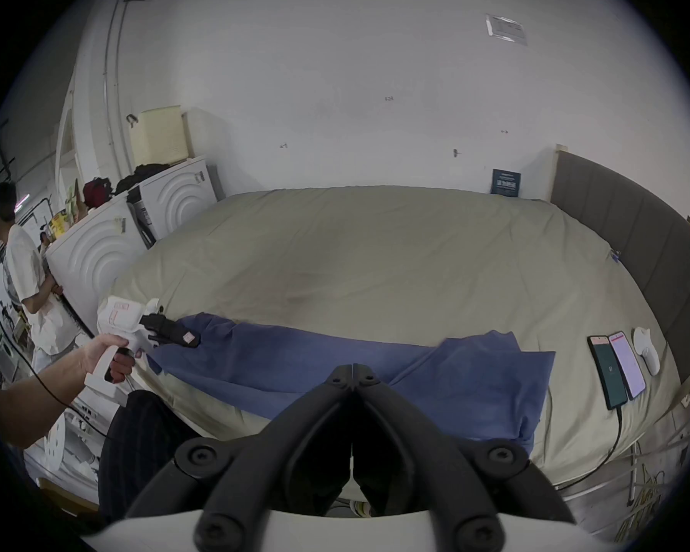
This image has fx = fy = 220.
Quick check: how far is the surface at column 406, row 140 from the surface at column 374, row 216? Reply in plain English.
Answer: 60.2 cm or so.
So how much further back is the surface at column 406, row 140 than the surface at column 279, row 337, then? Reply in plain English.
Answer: 61.8 cm more distance.
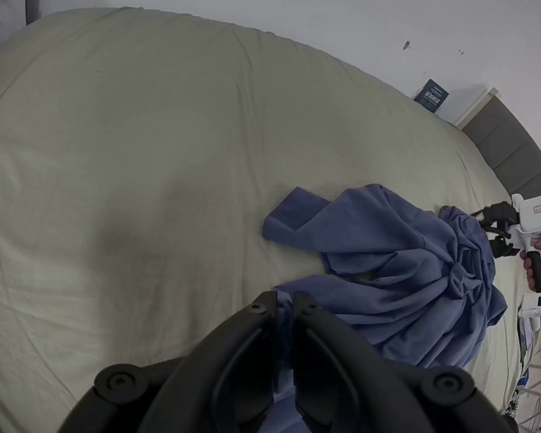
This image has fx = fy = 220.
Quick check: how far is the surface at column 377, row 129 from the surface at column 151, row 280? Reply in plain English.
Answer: 47.5 cm or so.
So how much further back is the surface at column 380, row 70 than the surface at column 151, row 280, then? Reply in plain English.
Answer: 51.7 cm more distance.
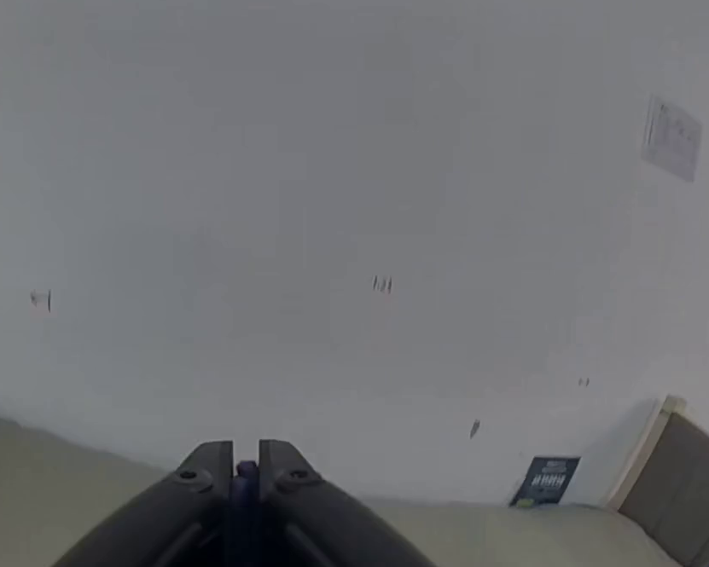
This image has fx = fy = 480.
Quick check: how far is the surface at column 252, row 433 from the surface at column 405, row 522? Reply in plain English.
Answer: 39.0 cm or so.
